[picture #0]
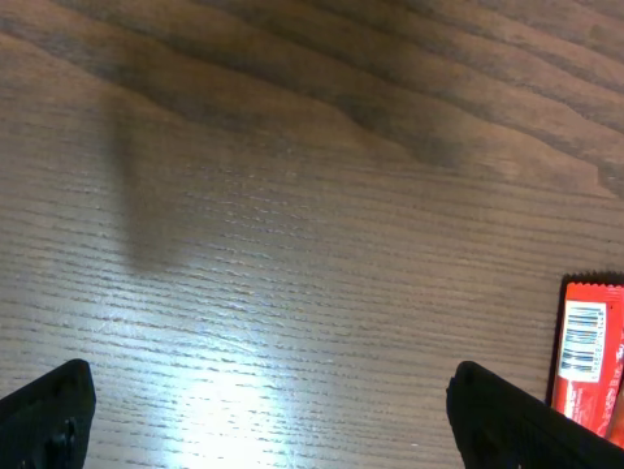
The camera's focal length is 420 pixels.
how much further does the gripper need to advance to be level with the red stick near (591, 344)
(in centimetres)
Along the tool axis, the red stick near (591, 344) sits beyond the tool tip by 6.3 centimetres.

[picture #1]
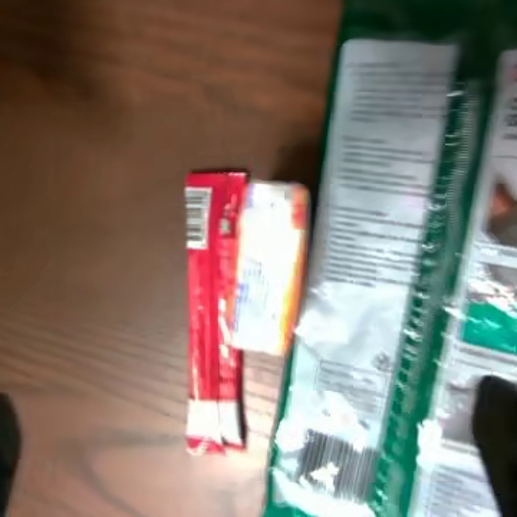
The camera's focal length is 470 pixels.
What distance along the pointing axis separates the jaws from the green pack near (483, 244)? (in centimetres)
Depth-wise, along the approach, the green pack near (483, 244) lies in front of the fingers by 12.0 centimetres.

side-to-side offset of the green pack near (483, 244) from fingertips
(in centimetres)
The arm's lateral step to align the jaws with the green pack near (483, 244) is 11.1 centimetres to the right.

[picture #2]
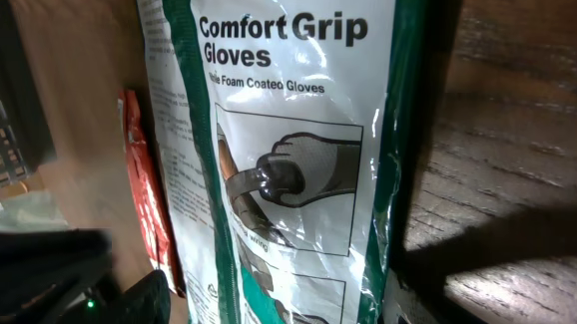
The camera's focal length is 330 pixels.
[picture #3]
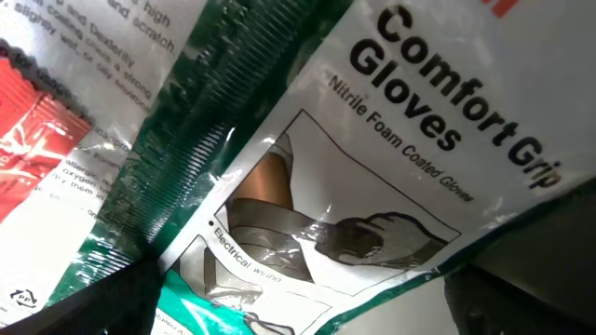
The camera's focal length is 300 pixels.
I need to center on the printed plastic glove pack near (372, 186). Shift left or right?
In this image, the printed plastic glove pack near (372, 186) sits on the gripper's right.

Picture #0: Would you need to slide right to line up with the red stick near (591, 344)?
yes

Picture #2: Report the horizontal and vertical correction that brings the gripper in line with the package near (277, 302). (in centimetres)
The horizontal and vertical correction to target the package near (277, 302) is 0.3 centimetres to the right and 1.4 centimetres down.

